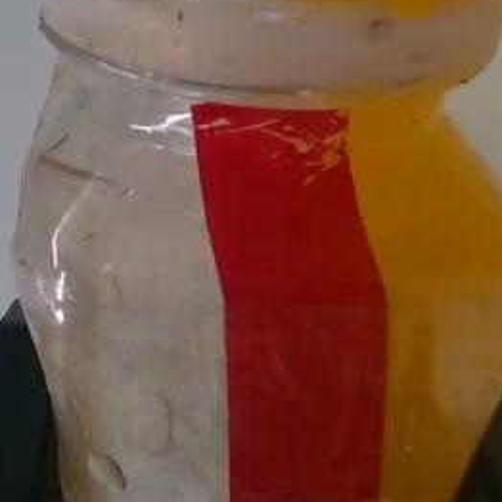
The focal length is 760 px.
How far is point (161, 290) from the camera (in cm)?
6.2
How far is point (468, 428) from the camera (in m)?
0.064
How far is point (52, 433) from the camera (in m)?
0.067
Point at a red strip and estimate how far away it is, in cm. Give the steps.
Location: (292, 466)
Edges: (228, 399), (383, 390)
Span in pixels = sqrt((383 - 228)^2 + (399 - 390)^2) = 155 px
True span ≈ 1.3 cm
Distance = focal length * true span / span in pixels = 760 * 1.3 / 155 = 6.4 cm
